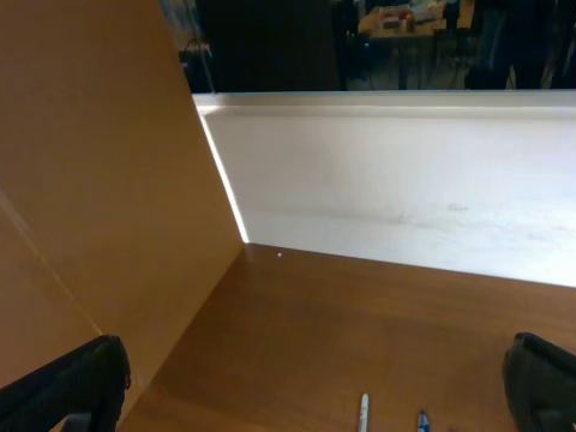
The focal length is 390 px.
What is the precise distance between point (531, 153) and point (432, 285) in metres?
0.338

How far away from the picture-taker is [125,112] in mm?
674

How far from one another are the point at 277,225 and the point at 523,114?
584 millimetres

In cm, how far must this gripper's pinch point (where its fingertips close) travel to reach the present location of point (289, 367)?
68.5

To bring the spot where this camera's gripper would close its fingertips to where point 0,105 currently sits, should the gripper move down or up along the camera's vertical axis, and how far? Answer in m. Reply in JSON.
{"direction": "up", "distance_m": 0.169}

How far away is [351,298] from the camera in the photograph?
32.86 inches

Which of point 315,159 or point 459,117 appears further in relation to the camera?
point 315,159

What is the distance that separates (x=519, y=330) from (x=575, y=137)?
0.360m

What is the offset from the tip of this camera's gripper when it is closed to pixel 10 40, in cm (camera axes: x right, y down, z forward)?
(-34.9, -25.1, 41.6)

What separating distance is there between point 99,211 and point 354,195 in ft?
1.563

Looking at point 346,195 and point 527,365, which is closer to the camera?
point 527,365

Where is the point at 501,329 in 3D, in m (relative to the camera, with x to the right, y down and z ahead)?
(0.403, 0.215, 0.700)

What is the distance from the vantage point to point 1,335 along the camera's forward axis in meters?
0.527

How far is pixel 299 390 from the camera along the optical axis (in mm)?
691

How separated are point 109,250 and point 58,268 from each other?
89 millimetres

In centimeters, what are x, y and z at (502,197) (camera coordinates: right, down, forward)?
(39.7, -3.5, 68.7)

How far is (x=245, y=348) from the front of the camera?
788 millimetres

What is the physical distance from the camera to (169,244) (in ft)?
2.612

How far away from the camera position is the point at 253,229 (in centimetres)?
102.0

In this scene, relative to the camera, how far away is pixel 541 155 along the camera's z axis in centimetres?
61.5

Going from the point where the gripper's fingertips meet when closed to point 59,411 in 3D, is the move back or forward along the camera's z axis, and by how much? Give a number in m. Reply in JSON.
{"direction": "back", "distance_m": 0.019}

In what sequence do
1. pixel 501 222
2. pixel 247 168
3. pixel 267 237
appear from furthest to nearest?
1. pixel 267 237
2. pixel 247 168
3. pixel 501 222

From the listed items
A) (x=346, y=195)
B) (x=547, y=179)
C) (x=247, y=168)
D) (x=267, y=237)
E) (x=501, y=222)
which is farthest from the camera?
(x=267, y=237)

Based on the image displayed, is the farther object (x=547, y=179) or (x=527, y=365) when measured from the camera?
(x=547, y=179)

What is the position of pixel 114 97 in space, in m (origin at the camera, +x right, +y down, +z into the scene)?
(-0.277, -0.190, 0.652)

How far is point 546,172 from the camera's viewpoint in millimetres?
627

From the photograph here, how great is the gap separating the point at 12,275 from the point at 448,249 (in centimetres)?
75.0
